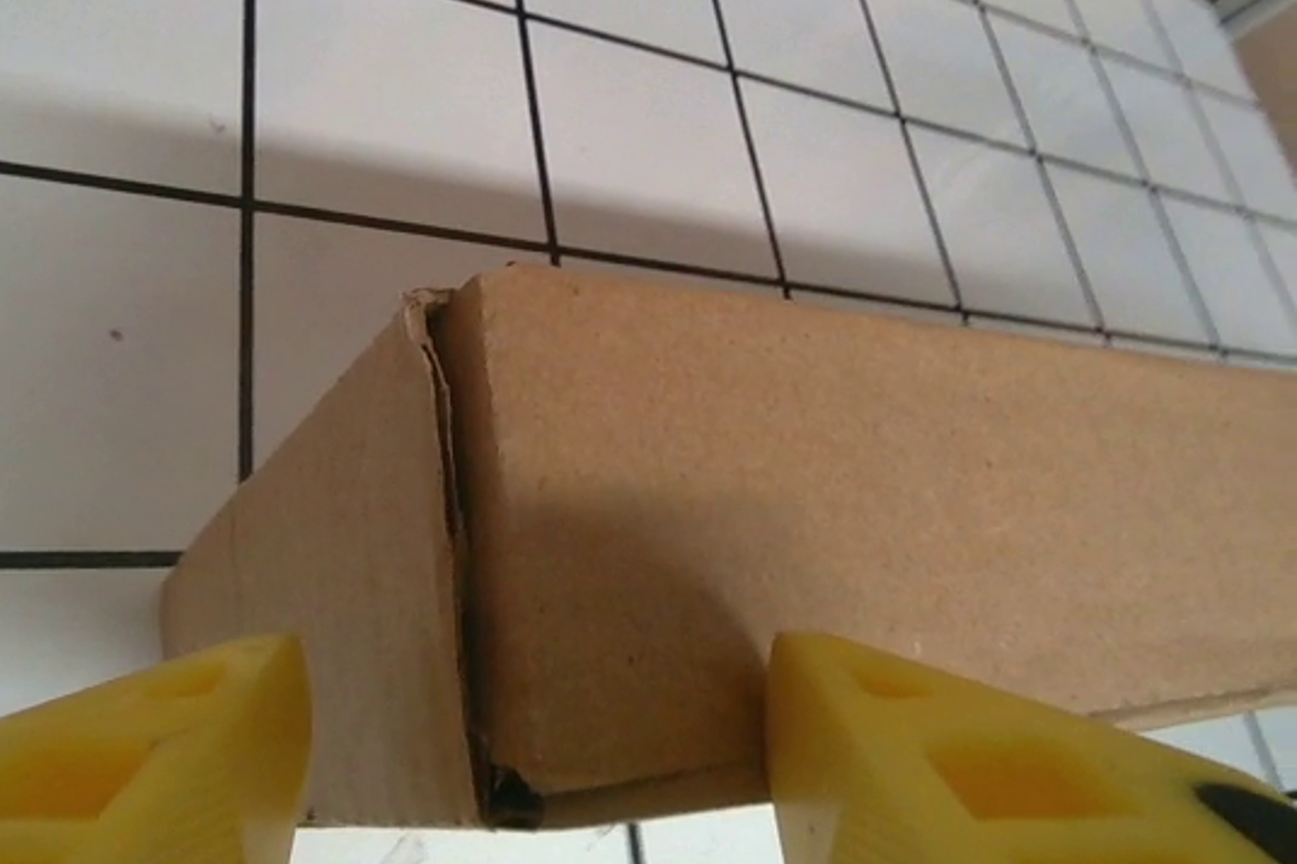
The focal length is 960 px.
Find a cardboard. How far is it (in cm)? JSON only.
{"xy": [548, 523], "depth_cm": 9.1}
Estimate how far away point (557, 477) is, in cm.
9.3
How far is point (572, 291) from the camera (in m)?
0.102
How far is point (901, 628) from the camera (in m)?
0.106
